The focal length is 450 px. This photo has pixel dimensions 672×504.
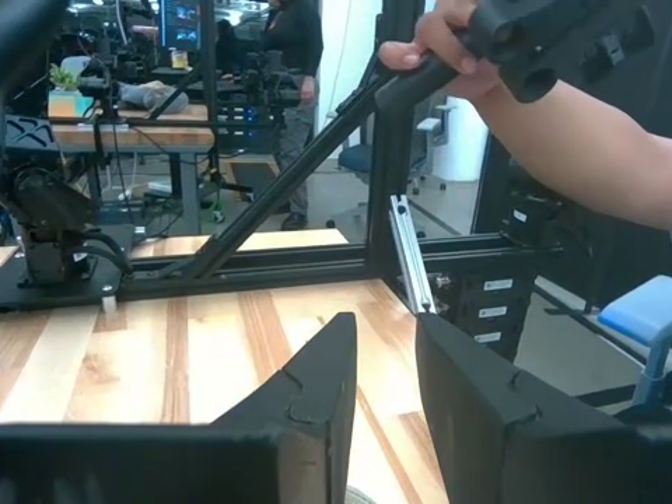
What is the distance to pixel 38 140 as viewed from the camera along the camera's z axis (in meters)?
0.43

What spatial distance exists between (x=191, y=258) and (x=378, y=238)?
22.2cm

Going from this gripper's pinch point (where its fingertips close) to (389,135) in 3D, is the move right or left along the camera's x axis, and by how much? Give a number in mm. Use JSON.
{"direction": "right", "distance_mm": 48}

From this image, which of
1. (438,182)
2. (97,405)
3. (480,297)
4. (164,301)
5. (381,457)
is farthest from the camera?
(438,182)

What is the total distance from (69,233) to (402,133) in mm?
368

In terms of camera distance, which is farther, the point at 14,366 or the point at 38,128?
the point at 38,128

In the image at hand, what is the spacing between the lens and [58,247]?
0.46 metres

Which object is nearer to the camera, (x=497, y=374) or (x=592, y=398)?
(x=497, y=374)

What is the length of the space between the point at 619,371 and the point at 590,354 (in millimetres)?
140

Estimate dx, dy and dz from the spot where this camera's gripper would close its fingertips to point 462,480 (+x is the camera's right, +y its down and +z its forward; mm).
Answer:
(9, 19, -33)

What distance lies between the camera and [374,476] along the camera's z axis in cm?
29.4

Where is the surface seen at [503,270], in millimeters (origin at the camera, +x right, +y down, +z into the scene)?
(232, 26, 621)

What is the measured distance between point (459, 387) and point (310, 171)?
1.464 ft

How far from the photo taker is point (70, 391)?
1.176ft

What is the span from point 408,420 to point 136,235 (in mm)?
453

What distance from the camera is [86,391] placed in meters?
0.36

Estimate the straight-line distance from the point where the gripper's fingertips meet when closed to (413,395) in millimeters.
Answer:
284

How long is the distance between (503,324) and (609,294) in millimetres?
1930

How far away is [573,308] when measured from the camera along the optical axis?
2.32 metres

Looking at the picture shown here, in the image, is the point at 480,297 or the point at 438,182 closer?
the point at 480,297

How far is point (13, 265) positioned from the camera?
50.6 cm

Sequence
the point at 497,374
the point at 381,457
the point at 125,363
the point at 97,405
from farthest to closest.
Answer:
the point at 125,363 → the point at 97,405 → the point at 381,457 → the point at 497,374

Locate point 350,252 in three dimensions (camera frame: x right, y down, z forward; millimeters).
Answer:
(20, 1, 601)

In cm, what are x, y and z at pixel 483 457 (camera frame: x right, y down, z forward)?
(2.2, 3.1, 6.7)

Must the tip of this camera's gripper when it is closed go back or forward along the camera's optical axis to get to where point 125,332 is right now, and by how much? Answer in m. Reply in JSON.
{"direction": "forward", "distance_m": 0.331}

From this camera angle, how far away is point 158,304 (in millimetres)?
492

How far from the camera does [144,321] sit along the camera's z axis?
1.503 ft
